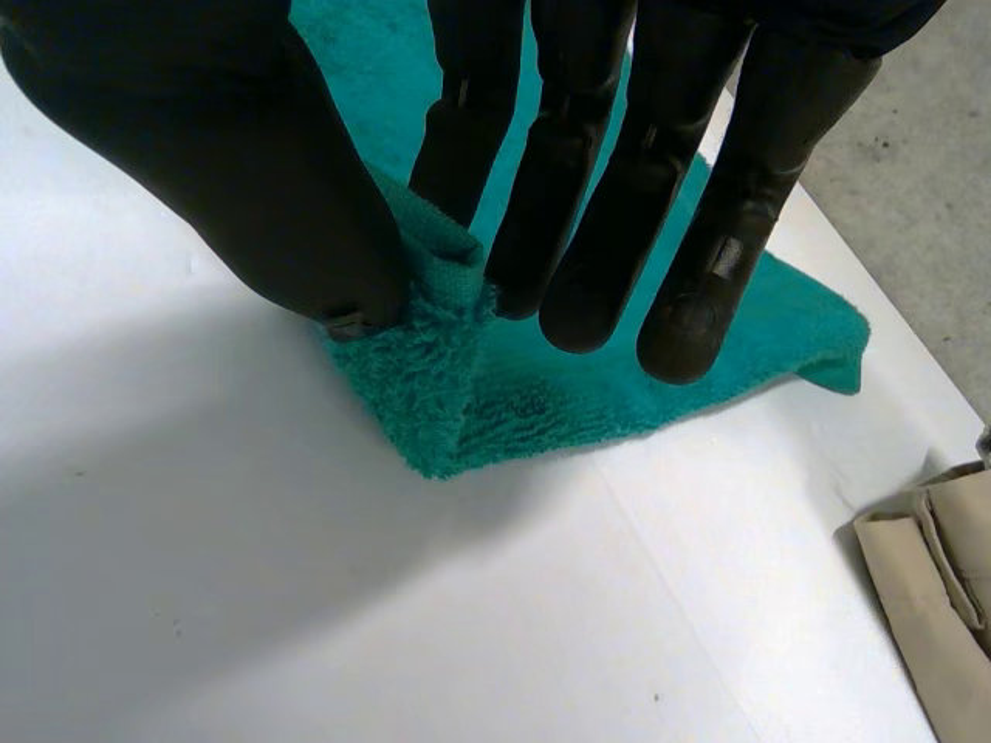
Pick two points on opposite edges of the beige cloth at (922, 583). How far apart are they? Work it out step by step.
True size ≈ 8.6 cm
Endpoints: (922, 486), (922, 705)
Size in the image = 705 − 486 = 219 px
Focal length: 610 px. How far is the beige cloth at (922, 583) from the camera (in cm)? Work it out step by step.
Distance from the camera = focal length × true size / size in the image = 610 × 8.6 / 219 = 24.0 cm
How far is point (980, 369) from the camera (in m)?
0.567
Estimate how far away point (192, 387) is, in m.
0.143
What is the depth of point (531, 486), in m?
0.188
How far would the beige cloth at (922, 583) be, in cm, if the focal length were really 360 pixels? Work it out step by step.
Distance from the camera = focal length × true size / size in the image = 360 × 8.6 / 219 = 14.1 cm
